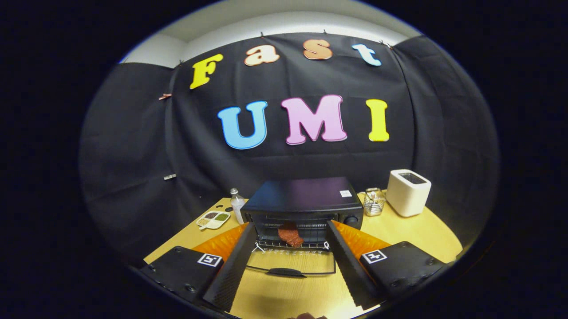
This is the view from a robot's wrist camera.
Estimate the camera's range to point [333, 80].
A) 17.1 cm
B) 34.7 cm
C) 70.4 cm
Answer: C
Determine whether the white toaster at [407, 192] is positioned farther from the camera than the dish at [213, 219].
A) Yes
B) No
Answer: B
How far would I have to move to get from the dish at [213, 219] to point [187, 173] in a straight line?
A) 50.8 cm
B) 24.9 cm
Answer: A
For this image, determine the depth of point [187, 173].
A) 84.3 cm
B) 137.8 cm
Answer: A
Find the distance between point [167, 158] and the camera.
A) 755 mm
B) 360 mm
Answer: A
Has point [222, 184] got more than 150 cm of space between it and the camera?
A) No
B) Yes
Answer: A
